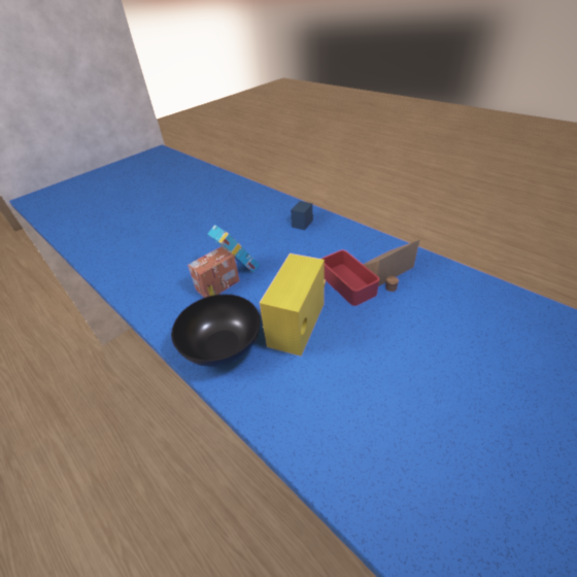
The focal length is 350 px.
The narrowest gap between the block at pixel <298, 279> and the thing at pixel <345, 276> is 4.8 cm.
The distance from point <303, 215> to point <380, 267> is 30.7 cm.
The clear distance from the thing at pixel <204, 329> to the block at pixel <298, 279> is 0.8 cm.
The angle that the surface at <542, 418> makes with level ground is 0 degrees.
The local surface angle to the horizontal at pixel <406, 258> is 90 degrees.
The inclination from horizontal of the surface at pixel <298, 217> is 89 degrees.
